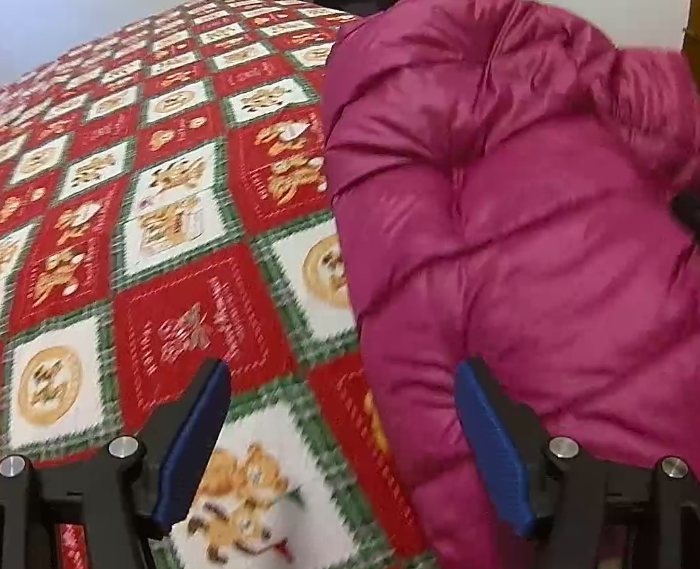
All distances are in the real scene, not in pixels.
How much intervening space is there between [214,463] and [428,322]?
10.5 cm

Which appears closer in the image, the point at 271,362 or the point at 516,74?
the point at 271,362

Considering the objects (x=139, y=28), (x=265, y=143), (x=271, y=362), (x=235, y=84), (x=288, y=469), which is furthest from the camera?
(x=139, y=28)

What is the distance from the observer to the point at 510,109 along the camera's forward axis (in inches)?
8.45

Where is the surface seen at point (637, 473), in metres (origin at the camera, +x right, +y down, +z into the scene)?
(0.062, 0.042, 0.067)

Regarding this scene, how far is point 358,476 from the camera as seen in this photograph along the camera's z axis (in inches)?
5.78

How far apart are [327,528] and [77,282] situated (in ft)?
0.694

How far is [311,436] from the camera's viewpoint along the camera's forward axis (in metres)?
0.159

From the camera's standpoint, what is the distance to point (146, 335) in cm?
19.7

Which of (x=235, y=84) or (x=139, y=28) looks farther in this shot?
(x=139, y=28)

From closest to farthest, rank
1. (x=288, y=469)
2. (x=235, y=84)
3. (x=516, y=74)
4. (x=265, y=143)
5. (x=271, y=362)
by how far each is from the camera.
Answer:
(x=288, y=469) < (x=271, y=362) < (x=516, y=74) < (x=265, y=143) < (x=235, y=84)

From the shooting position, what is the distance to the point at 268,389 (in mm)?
174

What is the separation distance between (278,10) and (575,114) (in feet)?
2.110

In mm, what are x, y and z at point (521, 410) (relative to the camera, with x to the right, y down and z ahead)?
(40, 30, 89)

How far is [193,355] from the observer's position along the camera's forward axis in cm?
18.8

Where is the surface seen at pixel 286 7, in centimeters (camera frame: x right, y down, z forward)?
(-12.0, -52.2, 64.9)

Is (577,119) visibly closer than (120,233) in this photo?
Yes

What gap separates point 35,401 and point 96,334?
0.055m

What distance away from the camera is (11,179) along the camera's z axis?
352mm

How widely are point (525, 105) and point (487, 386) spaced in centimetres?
18.6

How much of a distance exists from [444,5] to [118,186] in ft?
0.955

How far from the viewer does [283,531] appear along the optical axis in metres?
0.134

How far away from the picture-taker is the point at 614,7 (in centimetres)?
114.1
